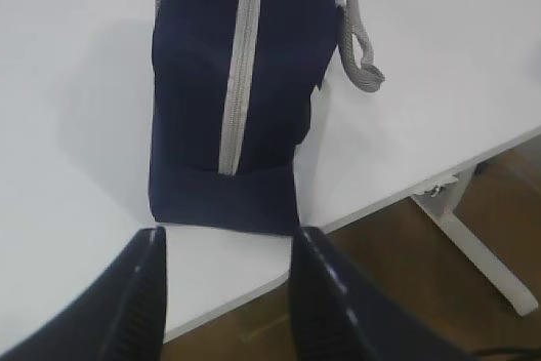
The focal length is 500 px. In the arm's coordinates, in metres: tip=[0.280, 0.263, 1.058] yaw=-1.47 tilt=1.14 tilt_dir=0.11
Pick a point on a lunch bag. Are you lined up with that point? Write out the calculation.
Lunch bag: pixel (240, 86)
Spot straight below the gripper: below the image
Error right in the image ≈ 0.009 m
Error up in the image ≈ 0.195 m
Image right, in the arm's axes = (cos(yaw), sin(yaw)) = (cos(-1.47), sin(-1.47)) = (0.101, -0.995)
Image up, in the arm's axes = (-sin(yaw), cos(yaw)) = (0.995, 0.101)
Move = error right × image right + error up × image up = 0.009 × (0.101, -0.995) + 0.195 × (0.995, 0.101) = (0.195, 0.011) m
Goal = tip + move = (0.280, 0.263) + (0.195, 0.011) = (0.475, 0.274) m
Distance to move = √(0.195² + 0.011²) = 0.195 m
Lined up (within 0.02 m)? 0.195 ≥ 0.02, so no
